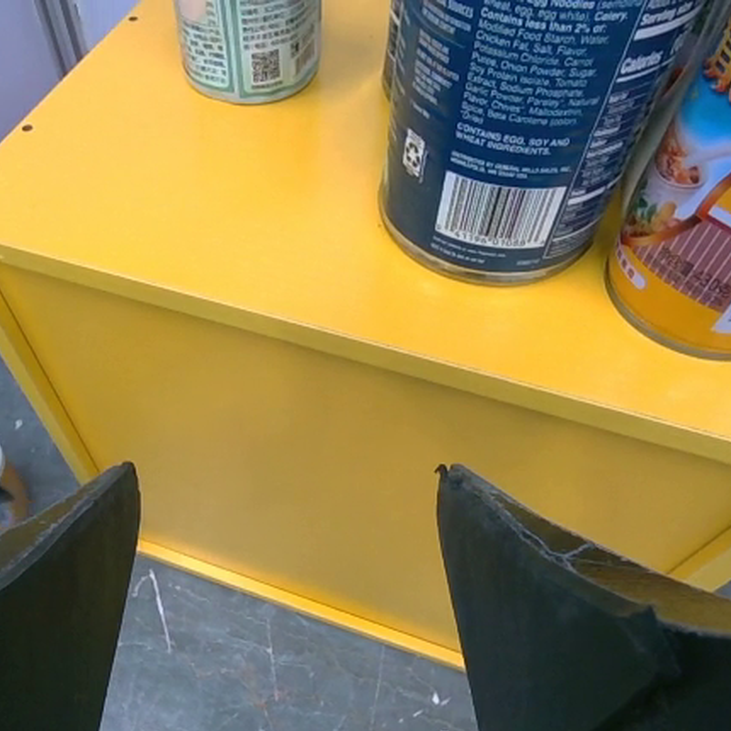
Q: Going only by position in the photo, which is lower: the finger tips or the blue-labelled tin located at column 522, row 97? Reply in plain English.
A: The finger tips are lower in the photo.
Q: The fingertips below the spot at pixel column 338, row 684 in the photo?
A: No.
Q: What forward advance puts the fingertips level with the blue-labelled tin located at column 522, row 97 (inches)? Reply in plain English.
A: Looks like 3.9 inches.
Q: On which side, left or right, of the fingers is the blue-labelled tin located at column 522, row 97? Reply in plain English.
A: Going by the photo, right.
